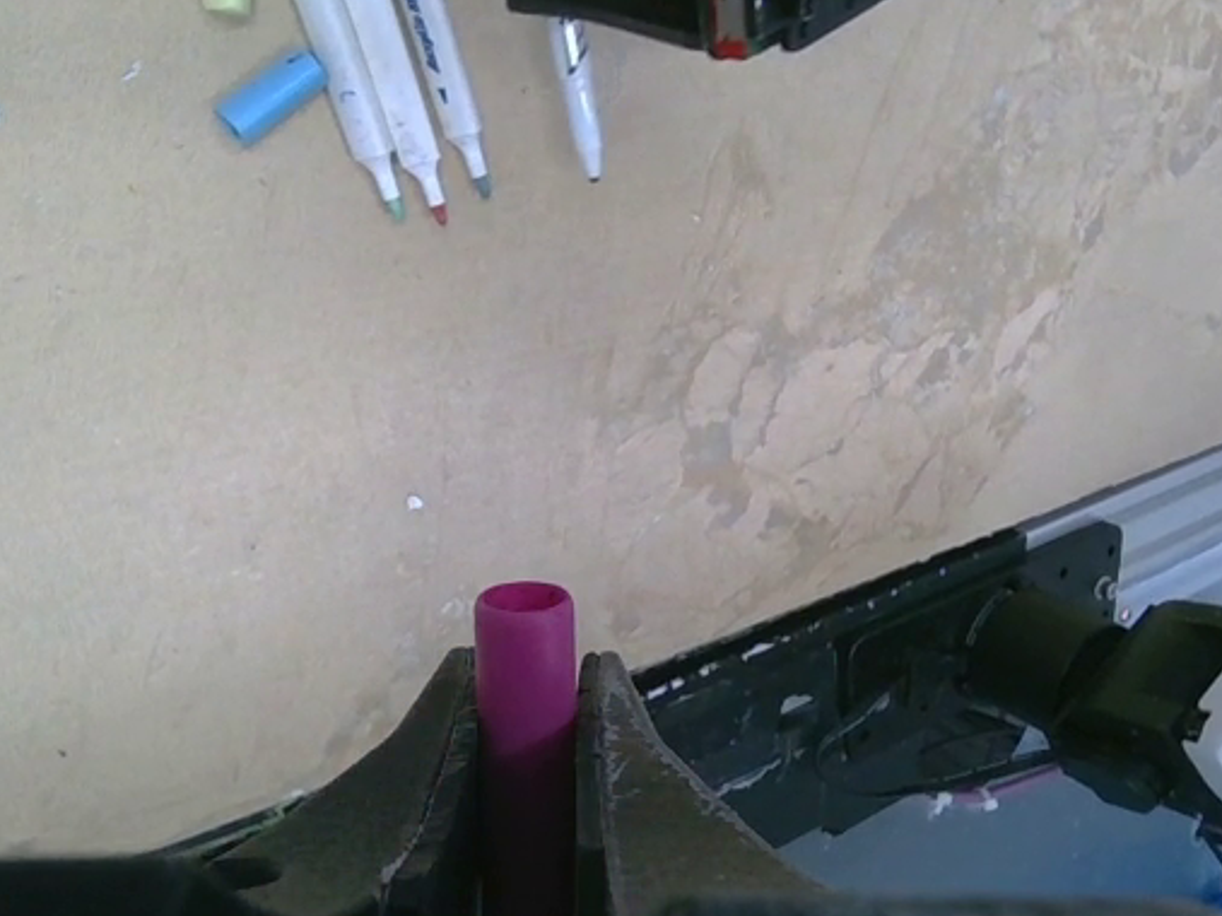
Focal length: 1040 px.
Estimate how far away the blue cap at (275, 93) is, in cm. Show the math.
True size ≈ 3.1 cm
Opposite edges: (229, 128), (318, 61)
Apparent size = √((318 − 229)² + (128 − 61)²) = 111 px
Depth = focal length × true size / apparent size = 1040 × 3.1 / 111 = 29.0 cm
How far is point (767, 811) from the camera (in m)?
0.487
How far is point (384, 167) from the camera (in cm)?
30.6
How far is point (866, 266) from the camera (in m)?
0.428
